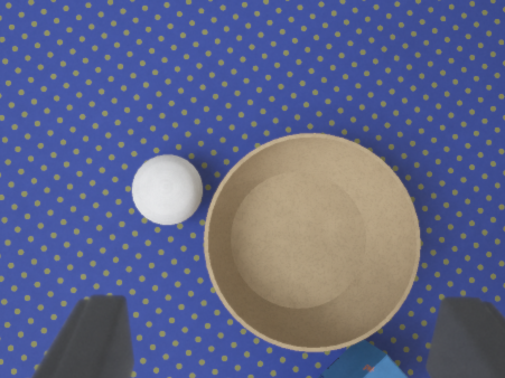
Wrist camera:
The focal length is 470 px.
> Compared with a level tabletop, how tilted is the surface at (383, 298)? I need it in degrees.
70
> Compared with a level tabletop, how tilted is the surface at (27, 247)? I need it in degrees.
0
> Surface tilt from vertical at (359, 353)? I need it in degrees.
0
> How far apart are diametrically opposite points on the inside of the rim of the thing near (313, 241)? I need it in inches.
4.7
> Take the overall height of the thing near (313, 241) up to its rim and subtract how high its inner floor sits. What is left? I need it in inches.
1.4
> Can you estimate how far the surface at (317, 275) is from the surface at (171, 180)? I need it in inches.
4.5
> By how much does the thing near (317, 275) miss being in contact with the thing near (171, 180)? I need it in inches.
0.4
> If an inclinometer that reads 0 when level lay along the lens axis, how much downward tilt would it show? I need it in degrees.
81
